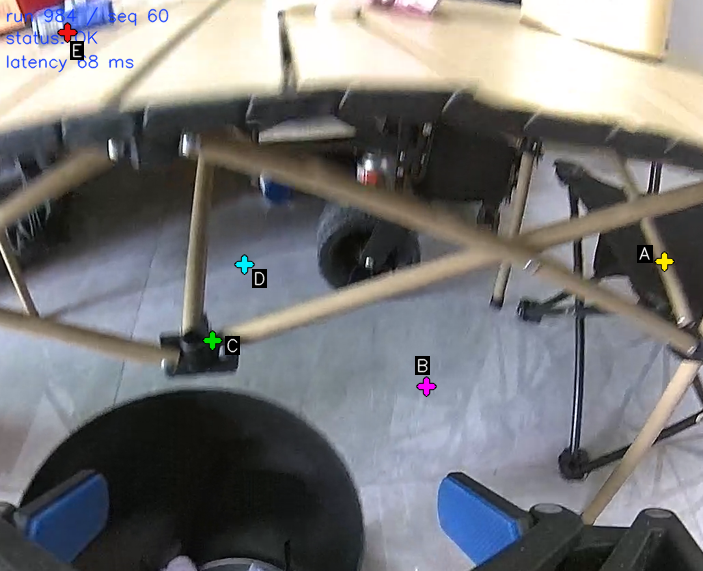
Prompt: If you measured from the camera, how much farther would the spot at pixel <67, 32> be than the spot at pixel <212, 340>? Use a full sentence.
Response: Along the depth axis, the spot at pixel <67, 32> lies beyond the spot at pixel <212, 340> by 4.9 cm.

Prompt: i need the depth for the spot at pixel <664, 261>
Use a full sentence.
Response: The spot at pixel <664, 261> has a depth from the camera of 40.5 cm.

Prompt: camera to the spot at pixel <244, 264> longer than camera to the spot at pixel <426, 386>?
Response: yes

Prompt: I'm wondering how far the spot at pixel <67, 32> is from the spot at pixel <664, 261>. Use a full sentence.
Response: The estimated distance from the spot at pixel <67, 32> to the spot at pixel <664, 261> is 57.1 cm.

